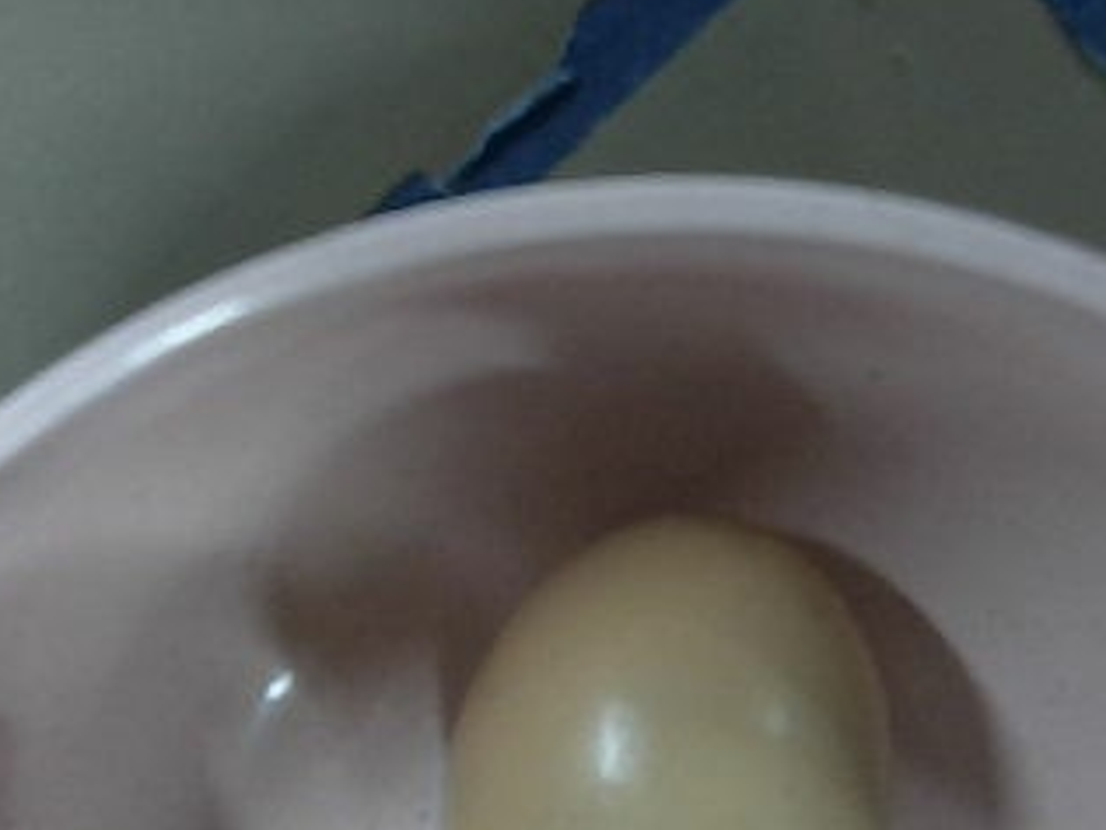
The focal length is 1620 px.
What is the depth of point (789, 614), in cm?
15.4
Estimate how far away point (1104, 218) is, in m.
0.173
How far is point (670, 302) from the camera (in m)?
0.144
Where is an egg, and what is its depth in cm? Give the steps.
Pixel: (666, 782)
Edge pixels: (446, 817), (883, 817)
Size in pixels = 883 - 446 = 437 px
True size ≈ 4.2 cm
Distance from the camera = focal length · true size / size in pixels = 1620 · 4.2 / 437 = 15.6 cm
